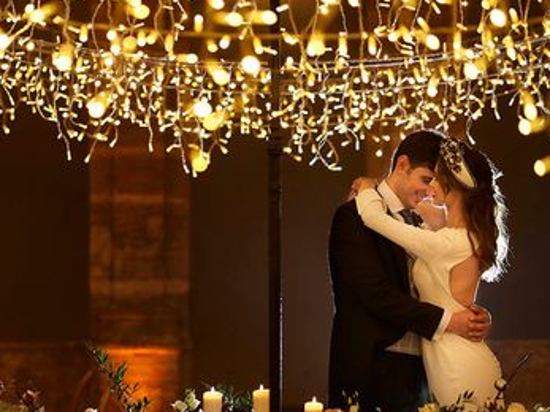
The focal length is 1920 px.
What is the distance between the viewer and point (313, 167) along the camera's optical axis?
14.1 m

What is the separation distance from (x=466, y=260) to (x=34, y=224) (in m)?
8.06

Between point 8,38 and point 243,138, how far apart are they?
642 cm

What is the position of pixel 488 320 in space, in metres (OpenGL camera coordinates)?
(0.69, -0.37, -6.25)

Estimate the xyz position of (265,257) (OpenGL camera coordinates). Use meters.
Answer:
(-0.07, -0.38, -14.04)

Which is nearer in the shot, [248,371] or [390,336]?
[390,336]

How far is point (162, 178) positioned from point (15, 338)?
218 centimetres

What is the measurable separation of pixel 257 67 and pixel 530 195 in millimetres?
7084

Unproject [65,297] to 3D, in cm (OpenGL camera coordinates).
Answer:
(-154, -67, -1405)

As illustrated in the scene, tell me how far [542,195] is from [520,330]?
959 mm

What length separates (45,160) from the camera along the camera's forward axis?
1391 cm

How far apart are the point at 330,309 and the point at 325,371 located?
0.52 m

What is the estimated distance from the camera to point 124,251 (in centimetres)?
1252

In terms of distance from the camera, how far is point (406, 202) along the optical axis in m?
6.33

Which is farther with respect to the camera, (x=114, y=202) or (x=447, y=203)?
(x=114, y=202)

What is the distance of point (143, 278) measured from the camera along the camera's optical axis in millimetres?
12535

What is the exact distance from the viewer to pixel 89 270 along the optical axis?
1321 cm

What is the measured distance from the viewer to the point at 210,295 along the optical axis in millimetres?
13979

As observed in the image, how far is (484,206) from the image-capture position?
627cm

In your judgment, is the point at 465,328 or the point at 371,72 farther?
the point at 371,72

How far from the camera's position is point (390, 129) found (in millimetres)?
12889
